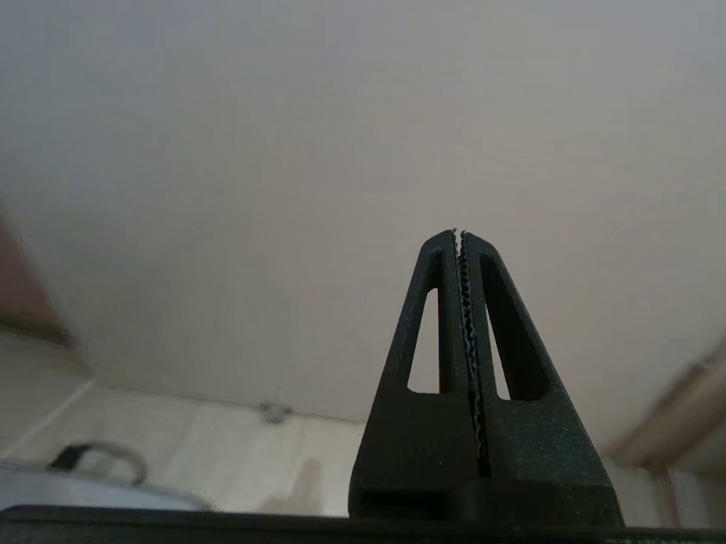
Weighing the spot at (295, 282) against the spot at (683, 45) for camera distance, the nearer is the spot at (683, 45).
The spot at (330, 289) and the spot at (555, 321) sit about 300 millimeters from each other.
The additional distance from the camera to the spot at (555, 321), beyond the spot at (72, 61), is 131 millimeters.
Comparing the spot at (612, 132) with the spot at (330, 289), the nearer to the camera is the spot at (612, 132).
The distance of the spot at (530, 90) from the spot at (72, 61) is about 434 millimeters.
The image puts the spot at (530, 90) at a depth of 421 millimeters.
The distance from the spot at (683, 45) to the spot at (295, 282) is 491 millimeters.
